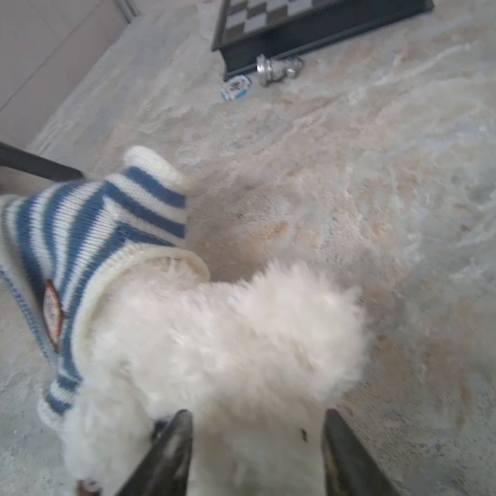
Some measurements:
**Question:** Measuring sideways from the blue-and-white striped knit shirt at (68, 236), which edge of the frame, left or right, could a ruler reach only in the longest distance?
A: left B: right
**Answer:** B: right

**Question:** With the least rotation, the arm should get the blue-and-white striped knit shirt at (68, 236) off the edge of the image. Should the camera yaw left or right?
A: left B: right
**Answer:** B: right

